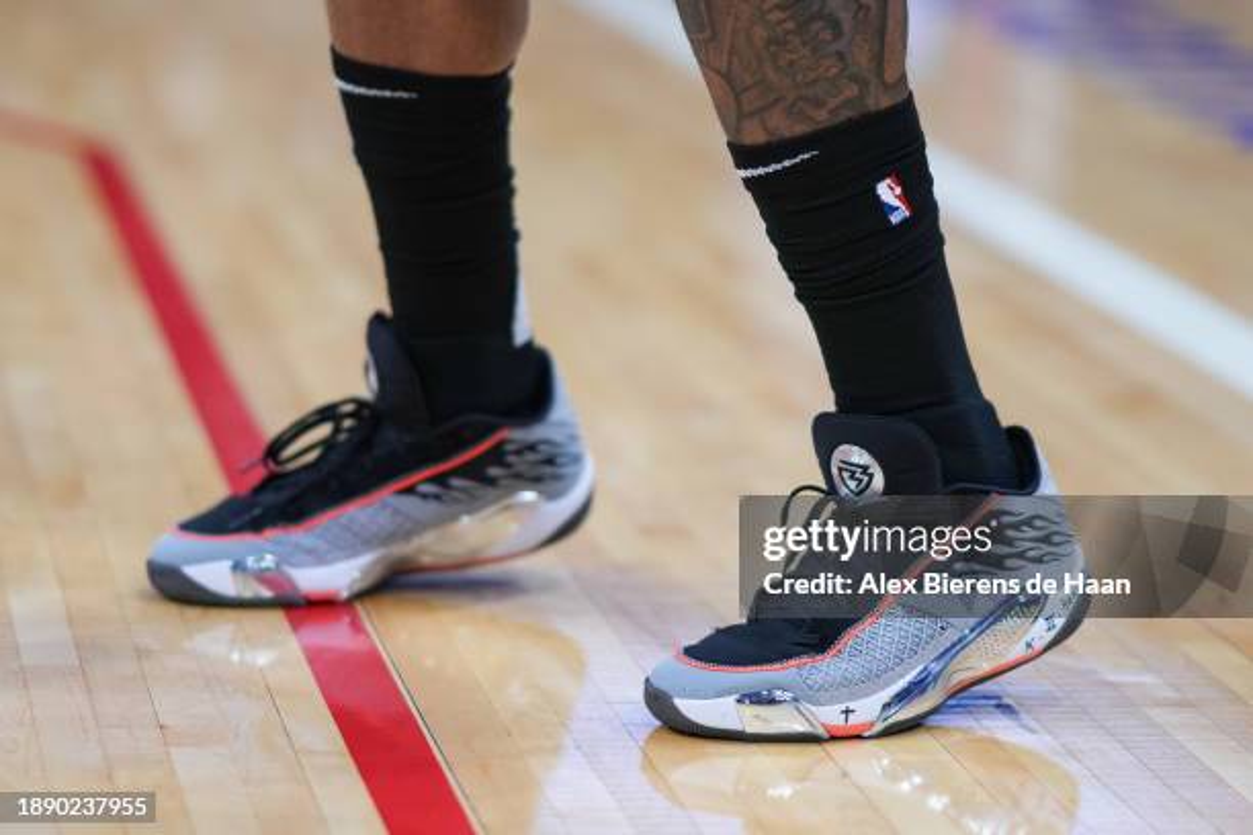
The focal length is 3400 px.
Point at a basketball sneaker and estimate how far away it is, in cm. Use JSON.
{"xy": [381, 494], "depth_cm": 240.8}
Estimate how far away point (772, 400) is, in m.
2.963
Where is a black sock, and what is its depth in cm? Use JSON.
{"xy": [879, 281], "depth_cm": 209.4}
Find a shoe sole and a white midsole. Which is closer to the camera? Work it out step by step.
Shoe sole: pixel (353, 569), depth: about 239.6 cm
White midsole: pixel (842, 713), depth: about 213.0 cm
Comparison: 213.0 < 239.6
Answer: white midsole
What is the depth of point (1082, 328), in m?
3.241
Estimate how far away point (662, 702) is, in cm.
214.3
